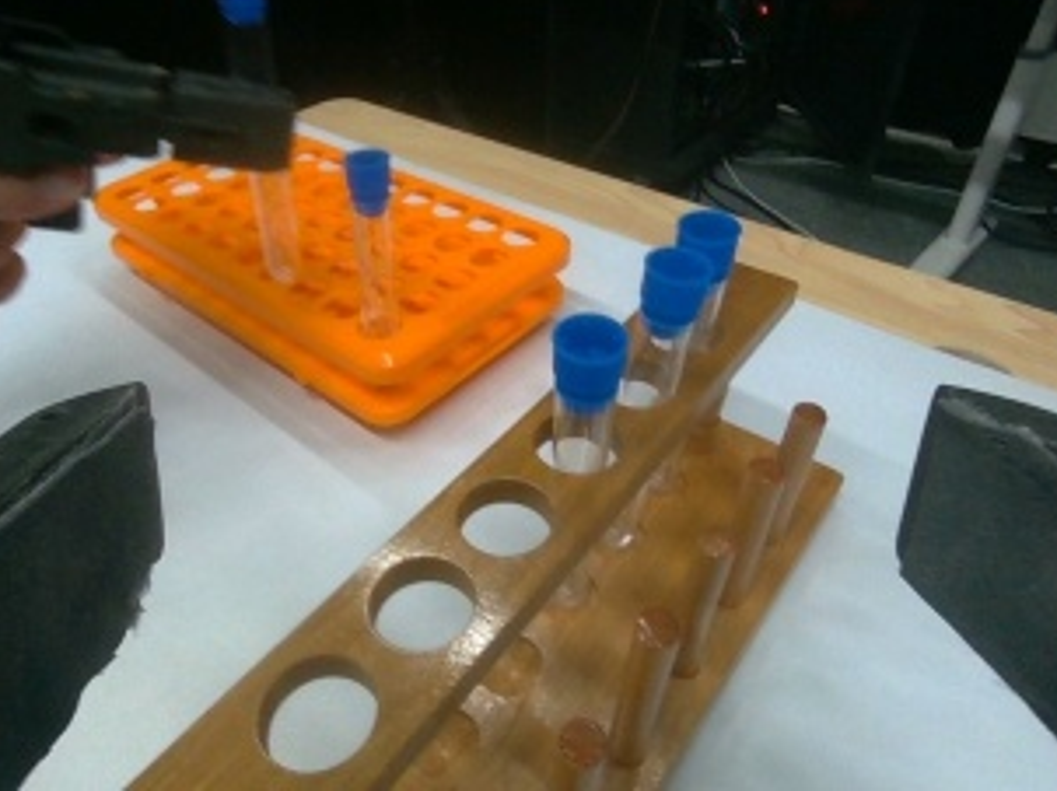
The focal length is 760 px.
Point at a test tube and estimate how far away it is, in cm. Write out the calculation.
Location: (589, 334)
Edges: (556, 391), (615, 393)
Size in pixels = sqrt((615 - 556)**2 + (393 - 391)**2) = 59 px
Real size ~ 1.3 cm
Depth = focal length * real size / size in pixels = 760 * 1.3 / 59 = 16.7 cm
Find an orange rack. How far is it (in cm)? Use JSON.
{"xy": [481, 257], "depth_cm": 34.6}
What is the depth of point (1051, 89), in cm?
132.7
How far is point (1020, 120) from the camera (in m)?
1.356
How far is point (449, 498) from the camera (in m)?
0.183
